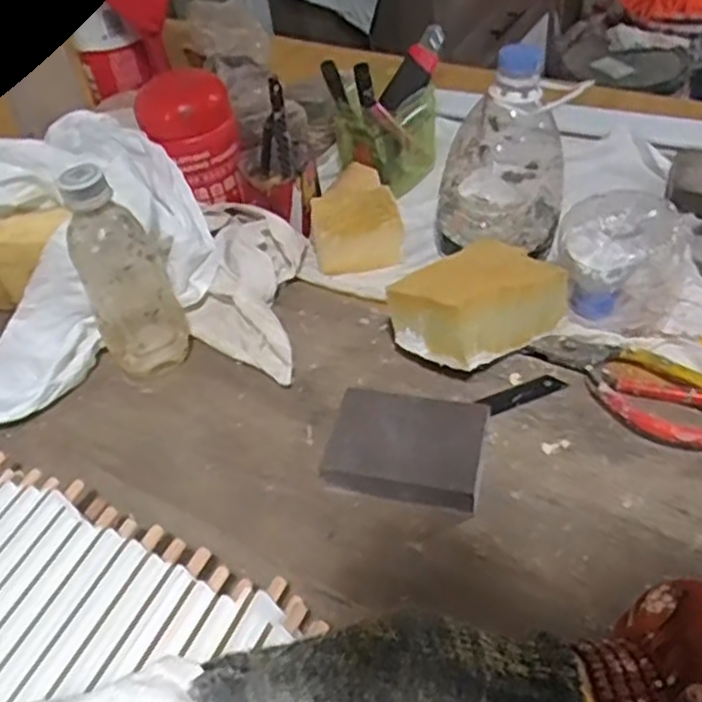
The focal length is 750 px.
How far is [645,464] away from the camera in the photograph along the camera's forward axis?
0.481 meters

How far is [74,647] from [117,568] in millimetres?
47

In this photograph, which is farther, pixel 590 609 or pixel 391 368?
pixel 391 368

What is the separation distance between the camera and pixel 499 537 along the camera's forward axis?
457 millimetres

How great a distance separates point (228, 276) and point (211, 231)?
5.6 centimetres

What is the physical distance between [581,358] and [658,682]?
0.977ft

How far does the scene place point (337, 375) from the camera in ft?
1.825

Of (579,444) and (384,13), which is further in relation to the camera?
(384,13)

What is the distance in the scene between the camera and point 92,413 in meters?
0.559

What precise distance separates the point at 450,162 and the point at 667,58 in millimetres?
1285

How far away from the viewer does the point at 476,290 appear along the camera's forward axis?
516 mm

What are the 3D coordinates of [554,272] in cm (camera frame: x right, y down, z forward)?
(15.0, -5.8, 55.5)

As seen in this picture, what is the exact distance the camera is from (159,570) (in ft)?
1.365

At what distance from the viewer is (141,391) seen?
57.0cm

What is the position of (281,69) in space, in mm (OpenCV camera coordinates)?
(-89, -359, 957)

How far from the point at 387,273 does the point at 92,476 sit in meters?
0.288

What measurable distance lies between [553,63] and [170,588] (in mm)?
1709

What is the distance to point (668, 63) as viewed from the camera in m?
1.636

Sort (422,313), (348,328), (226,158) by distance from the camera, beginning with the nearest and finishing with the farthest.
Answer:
(422,313) < (348,328) < (226,158)

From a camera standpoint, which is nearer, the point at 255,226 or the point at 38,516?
the point at 38,516

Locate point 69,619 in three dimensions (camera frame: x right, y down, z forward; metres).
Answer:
(-0.149, 0.142, 0.398)

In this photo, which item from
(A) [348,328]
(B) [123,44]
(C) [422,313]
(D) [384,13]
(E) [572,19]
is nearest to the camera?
(C) [422,313]

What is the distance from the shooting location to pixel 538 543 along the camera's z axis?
452 mm
